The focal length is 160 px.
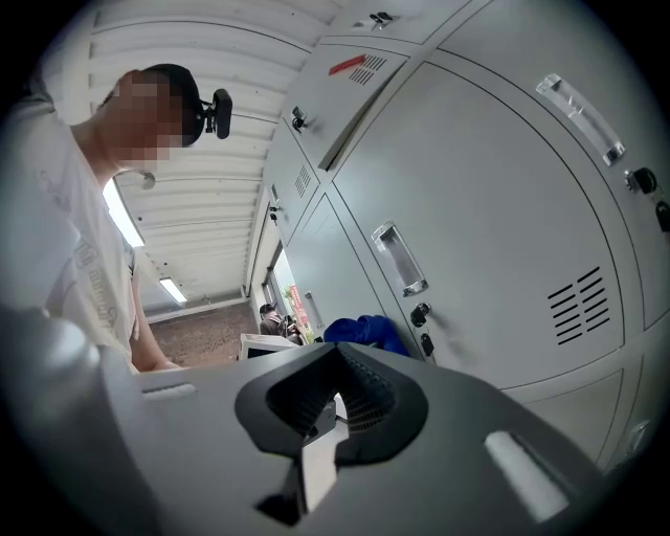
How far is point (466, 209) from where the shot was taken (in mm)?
140

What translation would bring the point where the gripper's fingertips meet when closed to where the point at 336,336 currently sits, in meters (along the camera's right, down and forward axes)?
(0.007, 0.051, 0.117)

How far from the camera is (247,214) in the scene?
211.4cm

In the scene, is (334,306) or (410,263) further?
(334,306)

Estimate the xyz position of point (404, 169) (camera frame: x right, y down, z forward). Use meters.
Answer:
(0.092, -0.132, 0.184)

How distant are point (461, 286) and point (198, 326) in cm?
540.3

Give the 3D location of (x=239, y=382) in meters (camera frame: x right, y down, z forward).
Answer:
(-0.042, 0.050, 0.052)

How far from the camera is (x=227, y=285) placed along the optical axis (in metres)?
3.83

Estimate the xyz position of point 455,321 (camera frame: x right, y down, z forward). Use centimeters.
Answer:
(14.8, 6.9, 16.4)

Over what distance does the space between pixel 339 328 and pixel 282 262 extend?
289.1cm

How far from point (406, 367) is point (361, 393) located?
3.0 cm

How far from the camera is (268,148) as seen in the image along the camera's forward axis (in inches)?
54.62

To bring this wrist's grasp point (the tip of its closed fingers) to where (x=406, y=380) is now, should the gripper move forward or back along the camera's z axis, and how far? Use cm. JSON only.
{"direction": "back", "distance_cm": 4.7}

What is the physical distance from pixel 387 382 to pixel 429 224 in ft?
0.59

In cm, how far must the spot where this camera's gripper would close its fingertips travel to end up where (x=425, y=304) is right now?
15.3

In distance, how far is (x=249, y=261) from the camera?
9.953ft

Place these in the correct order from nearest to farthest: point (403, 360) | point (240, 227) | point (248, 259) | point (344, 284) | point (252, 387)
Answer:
point (252, 387) → point (403, 360) → point (344, 284) → point (240, 227) → point (248, 259)

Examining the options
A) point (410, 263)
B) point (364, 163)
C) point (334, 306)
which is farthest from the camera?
point (334, 306)

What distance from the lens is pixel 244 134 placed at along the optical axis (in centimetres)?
113.6

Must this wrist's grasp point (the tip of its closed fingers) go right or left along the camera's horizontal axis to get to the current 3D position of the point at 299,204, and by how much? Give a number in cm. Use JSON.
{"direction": "left", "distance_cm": 9.3}

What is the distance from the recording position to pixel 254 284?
150.48 inches

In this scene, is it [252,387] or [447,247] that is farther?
[447,247]

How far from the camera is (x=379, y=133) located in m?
0.20

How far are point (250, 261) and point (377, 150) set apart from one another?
3369 millimetres

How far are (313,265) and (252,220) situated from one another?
2.38 m

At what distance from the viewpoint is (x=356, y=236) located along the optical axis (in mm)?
272

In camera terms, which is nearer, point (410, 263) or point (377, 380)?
point (377, 380)
